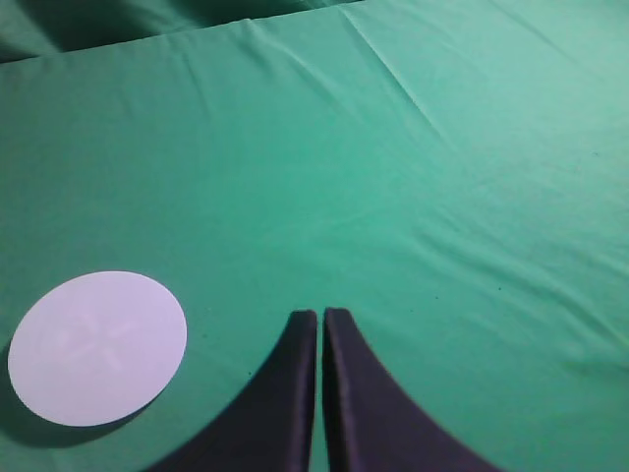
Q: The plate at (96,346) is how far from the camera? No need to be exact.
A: 35 centimetres
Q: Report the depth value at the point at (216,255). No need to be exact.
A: 41 centimetres
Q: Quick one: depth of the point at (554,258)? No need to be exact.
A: 42 centimetres
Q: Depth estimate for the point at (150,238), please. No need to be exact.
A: 42 centimetres
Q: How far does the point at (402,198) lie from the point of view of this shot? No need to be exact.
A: 46 centimetres
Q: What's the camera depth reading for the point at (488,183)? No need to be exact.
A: 47 centimetres
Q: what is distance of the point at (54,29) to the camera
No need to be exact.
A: 59 centimetres
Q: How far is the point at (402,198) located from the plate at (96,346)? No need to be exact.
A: 28 centimetres
